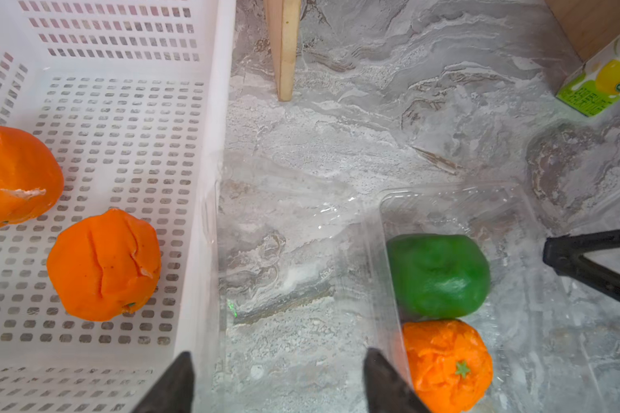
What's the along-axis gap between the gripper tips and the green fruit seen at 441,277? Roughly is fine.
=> About 0.09 m, forward only.
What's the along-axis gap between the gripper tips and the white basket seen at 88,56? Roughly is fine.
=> About 0.28 m, forward only.
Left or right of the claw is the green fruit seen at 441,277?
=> Looks like right.
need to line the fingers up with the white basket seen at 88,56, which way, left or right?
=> Going by the photo, left.
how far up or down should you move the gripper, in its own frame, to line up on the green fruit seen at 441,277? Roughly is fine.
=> It's 0.04 m down.
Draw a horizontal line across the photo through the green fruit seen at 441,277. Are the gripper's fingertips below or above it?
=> In the photo, the gripper's fingertips are below the green fruit seen at 441,277.
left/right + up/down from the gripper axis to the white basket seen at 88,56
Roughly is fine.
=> It's 0.21 m left and 0.09 m up.
